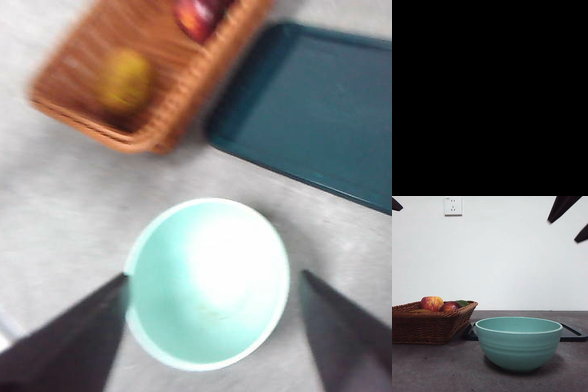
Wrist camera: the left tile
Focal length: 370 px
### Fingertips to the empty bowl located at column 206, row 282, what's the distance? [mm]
It's 195 millimeters.

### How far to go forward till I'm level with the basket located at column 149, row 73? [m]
0.297 meters in the pointing direction.

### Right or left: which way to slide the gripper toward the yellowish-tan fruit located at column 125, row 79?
Confirmed: left.

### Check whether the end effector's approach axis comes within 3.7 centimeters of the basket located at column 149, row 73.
no

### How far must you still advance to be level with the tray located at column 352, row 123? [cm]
About 22.4 centimeters along the axis.

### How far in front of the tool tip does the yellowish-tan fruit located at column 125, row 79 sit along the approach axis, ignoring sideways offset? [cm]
28.1 centimeters.

